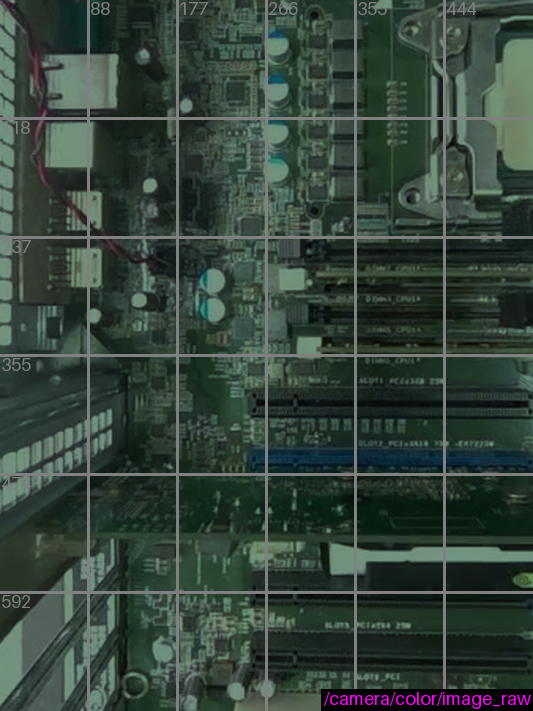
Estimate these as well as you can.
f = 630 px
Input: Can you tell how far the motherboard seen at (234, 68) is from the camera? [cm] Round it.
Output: about 20 centimetres
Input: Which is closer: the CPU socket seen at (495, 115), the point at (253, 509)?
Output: the point at (253, 509)
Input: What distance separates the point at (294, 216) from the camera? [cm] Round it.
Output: about 21 centimetres
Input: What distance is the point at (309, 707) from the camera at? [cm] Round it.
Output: about 21 centimetres
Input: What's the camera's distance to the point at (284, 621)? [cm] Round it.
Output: about 21 centimetres
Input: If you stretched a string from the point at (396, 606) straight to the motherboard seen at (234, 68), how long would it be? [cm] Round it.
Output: about 19 centimetres
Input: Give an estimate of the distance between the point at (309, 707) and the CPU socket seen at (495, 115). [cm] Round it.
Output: about 20 centimetres
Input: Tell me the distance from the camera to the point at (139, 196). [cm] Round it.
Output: about 21 centimetres
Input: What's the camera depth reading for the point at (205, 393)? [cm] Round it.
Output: about 21 centimetres
